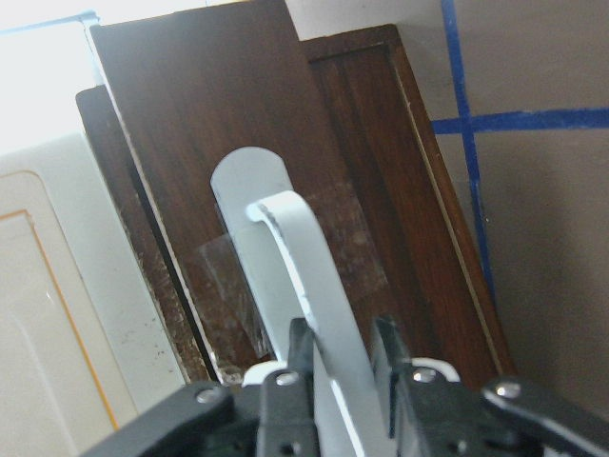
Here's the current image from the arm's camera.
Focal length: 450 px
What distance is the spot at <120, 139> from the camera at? 0.237 m
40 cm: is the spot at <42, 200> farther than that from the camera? no
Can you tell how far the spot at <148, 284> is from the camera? 0.238 m
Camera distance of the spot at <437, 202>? 0.297 m
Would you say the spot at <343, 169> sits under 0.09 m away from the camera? no
